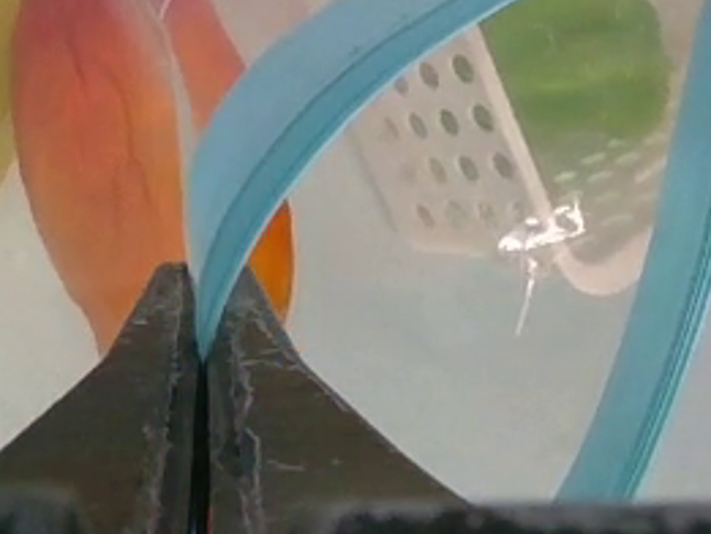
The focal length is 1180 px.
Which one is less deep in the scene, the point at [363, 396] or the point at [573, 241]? The point at [573, 241].
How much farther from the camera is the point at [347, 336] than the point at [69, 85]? 14.0 centimeters.
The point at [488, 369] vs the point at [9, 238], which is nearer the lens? The point at [9, 238].
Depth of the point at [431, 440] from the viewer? 40.7 centimeters.
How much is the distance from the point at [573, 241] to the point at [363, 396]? 10.1 centimeters.
